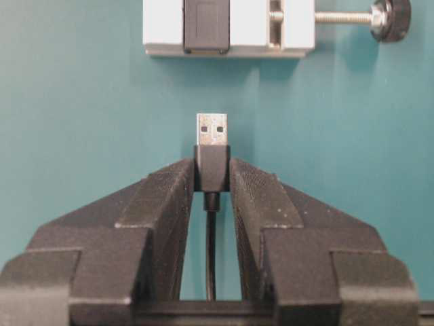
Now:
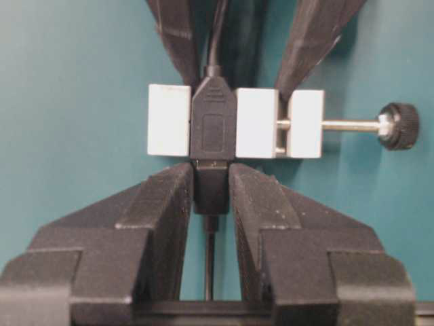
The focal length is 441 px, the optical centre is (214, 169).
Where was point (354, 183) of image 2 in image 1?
[350, 83]
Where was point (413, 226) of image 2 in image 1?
[410, 126]
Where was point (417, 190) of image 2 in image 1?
[414, 89]
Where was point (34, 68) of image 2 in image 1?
out of view
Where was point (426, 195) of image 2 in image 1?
[423, 94]
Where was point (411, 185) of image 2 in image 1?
[408, 85]
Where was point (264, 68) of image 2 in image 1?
out of view
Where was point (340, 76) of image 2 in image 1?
out of view
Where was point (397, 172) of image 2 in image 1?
[394, 72]
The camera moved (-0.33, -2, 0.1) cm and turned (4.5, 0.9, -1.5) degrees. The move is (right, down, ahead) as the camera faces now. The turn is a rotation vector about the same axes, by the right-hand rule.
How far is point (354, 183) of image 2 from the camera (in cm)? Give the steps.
Match in image 1: (350, 83)
Lens distortion: small
Corrected for the turn = (350, 83) rotated by (-4.5, -0.9, 1.5) degrees = (343, 122)
Disparity in y = 122 − 183 = -61 px
Pixels from centre = 122 − 169 = -47 px
Depth = (focal length × move down − pixels from centre × move ahead) / disparity = (441 × (-2) − (-47) × 0.1) / (-61) = (-882 − (-4.7)) / (-61) = -877.3 / (-61) = 14.4 cm
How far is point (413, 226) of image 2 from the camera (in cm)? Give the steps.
Match in image 1: (410, 126)
Lens distortion: small
Corrected for the turn = (410, 126) rotated by (-4.5, -0.9, 1.5) degrees = (402, 166)
Disparity in y = 166 − 226 = -60 px
Pixels from centre = 166 − 169 = -3 px
Depth = (focal length × move down − pixels from centre × move ahead) / disparity = (441 × (-2) − (-3) × 0.1) / (-60) = (-882 − (-0.3)) / (-60) = -881.7 / (-60) = 14.7 cm
